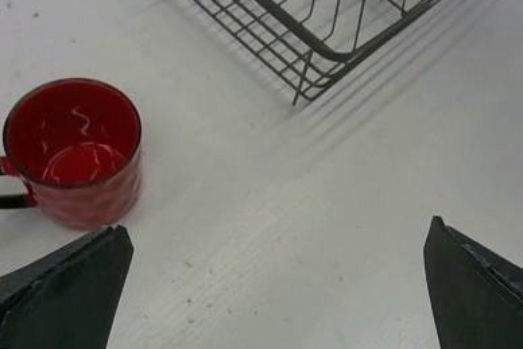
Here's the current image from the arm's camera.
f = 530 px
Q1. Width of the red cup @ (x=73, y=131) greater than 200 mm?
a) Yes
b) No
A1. b) No

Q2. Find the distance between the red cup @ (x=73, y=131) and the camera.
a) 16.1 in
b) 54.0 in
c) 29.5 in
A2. a) 16.1 in

